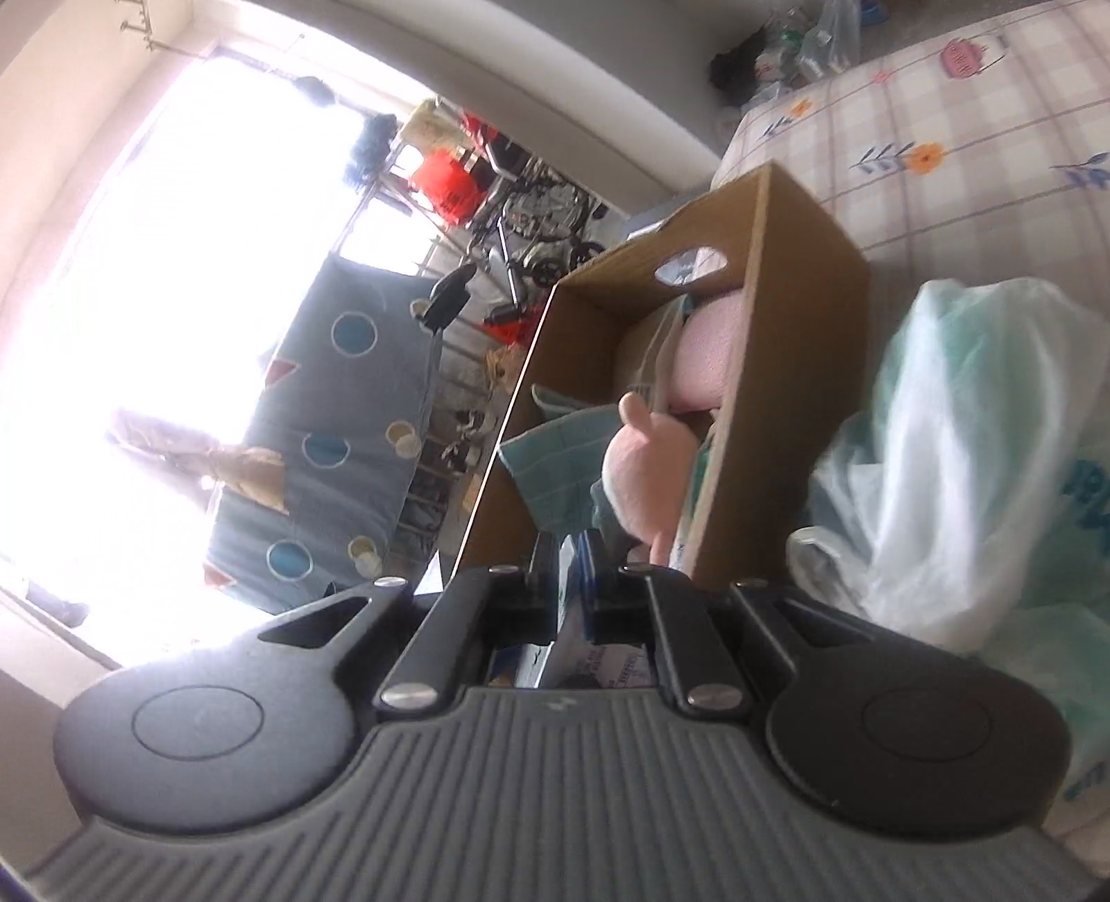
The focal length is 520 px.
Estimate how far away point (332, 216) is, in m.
2.314
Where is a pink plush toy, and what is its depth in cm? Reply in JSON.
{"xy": [649, 458], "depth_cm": 34.5}
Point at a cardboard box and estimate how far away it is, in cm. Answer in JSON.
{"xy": [796, 377], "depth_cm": 27.1}
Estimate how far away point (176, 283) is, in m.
1.986
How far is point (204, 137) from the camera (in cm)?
199.6
